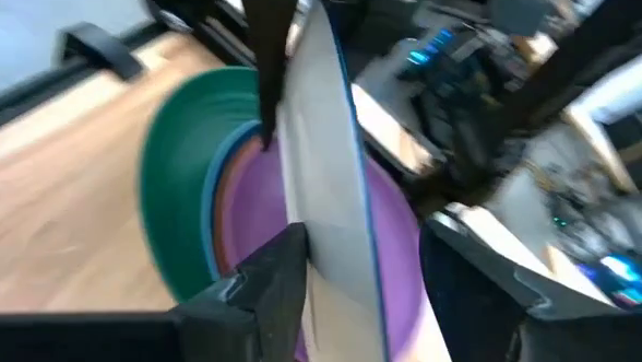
Operator: 38 mm: is pixel column 477, row 265 farther than that from the camera? Answer yes or no.
Robot: Yes
Operator: is pixel column 213, row 234 behind pixel column 582, row 73 depth-wise
Answer yes or no.
Robot: No
Operator: What's the as-the-crow-flies distance from pixel column 477, row 265 to pixel column 490, row 3, in millimeters? Tell me briefly.
Robot: They're about 109 mm apart.
Operator: Give me the direct distance from pixel column 213, row 234 to pixel column 582, row 73. Use millimeters. Tell me briefly.
Robot: Somewhere around 317 mm.
Operator: Which is farther away in this picture, pixel column 23, row 133 or pixel column 151, row 80? Tell me briefly.
Robot: Pixel column 151, row 80 is further away.
